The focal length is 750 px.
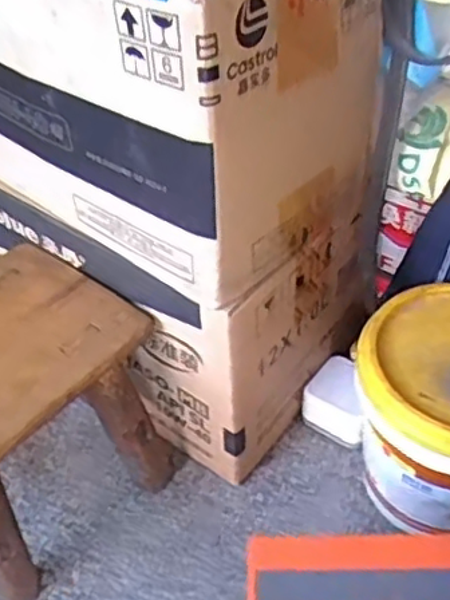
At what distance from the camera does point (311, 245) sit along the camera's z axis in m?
0.642

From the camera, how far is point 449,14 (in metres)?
0.579

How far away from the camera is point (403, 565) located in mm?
509

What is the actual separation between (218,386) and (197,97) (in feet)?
0.911

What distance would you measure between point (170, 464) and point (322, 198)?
12.12 inches

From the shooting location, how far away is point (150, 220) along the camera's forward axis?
22.24 inches

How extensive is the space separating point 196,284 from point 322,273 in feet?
0.542

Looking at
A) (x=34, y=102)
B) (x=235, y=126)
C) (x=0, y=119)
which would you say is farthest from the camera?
(x=0, y=119)

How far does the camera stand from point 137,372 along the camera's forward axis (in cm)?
73.8

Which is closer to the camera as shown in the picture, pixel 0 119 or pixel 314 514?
pixel 0 119

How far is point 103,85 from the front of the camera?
0.505 metres

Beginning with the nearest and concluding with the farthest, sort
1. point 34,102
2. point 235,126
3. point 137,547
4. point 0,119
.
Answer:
1. point 235,126
2. point 34,102
3. point 0,119
4. point 137,547

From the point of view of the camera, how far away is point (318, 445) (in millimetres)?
780

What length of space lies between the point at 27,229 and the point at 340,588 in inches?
16.86

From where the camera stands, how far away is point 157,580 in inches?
26.89

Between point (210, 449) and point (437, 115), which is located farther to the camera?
point (210, 449)

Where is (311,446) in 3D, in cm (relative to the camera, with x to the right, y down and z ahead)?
(8.9, 14.9, 78.1)

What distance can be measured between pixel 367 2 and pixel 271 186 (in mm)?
160

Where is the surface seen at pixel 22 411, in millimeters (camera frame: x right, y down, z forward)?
(-154, 84, 581)

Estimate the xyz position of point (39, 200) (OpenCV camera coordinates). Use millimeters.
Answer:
(-168, -90, 673)

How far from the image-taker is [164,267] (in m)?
0.587

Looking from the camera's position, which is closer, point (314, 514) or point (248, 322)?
point (248, 322)

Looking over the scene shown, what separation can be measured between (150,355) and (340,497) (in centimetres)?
22.9
